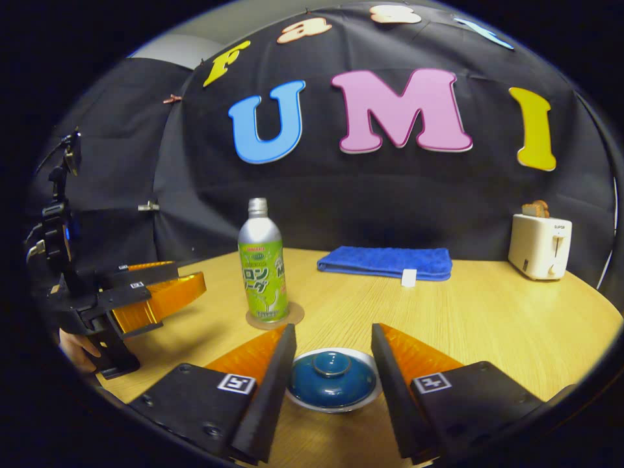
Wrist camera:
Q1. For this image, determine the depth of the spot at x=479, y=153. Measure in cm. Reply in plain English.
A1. Measured from the camera, the spot at x=479, y=153 is 40.2 cm away.

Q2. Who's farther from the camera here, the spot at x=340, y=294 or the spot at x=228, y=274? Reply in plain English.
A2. Between the spot at x=340, y=294 and the spot at x=228, y=274, the object deeper in the scene is the spot at x=228, y=274.

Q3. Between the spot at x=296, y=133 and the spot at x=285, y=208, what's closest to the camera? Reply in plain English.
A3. In this photo, of the spot at x=296, y=133 and the spot at x=285, y=208, the one closer to the camera is the spot at x=296, y=133.

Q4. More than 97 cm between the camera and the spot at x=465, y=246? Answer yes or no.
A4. No.

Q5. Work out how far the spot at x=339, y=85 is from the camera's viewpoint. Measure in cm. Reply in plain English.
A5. The camera is separated from the spot at x=339, y=85 by 51.9 cm.

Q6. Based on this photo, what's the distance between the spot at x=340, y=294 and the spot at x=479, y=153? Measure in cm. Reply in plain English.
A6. The distance separating the spot at x=340, y=294 and the spot at x=479, y=153 is roughly 57.2 cm.

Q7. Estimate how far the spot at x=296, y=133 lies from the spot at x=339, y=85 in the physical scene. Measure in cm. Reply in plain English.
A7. A string stretched from the spot at x=339, y=85 to the spot at x=296, y=133 would measure 25.3 cm.

